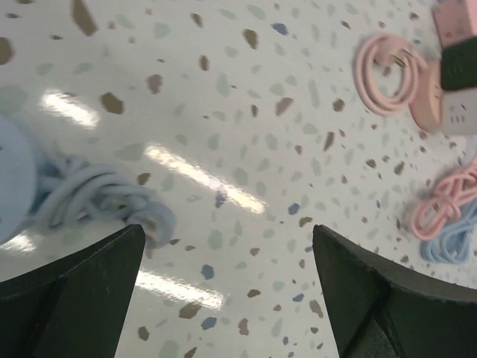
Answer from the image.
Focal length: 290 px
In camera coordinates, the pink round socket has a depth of 15in.
